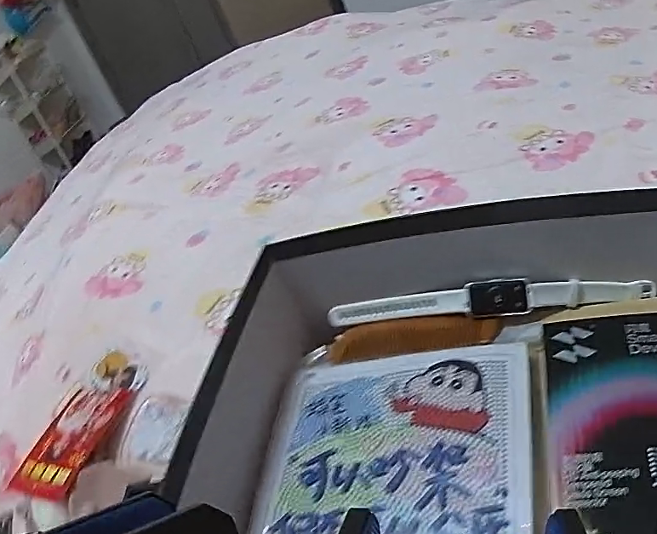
spatial distance the surface at 77,377 to the surface at 336,498 - 388 millimeters.
farther from camera (the surface at 432,256 vs the surface at 336,498) - The surface at 432,256.
the surface at 77,377 depth (from camera) - 541 millimeters.
camera range to the surface at 643,126 - 497 millimeters.
camera depth of the surface at 574,145 - 518 millimeters.
